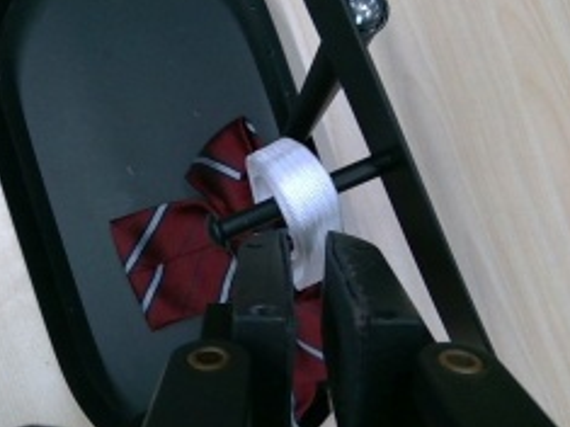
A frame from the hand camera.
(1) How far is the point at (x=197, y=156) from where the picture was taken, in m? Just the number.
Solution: 0.290
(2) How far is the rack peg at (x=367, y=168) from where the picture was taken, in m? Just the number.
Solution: 0.115
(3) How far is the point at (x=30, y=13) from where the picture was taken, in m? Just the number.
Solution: 0.286
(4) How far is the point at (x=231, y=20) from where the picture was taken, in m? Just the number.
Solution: 0.298
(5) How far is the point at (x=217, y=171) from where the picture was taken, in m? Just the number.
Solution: 0.257
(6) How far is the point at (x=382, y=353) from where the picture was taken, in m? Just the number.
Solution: 0.073
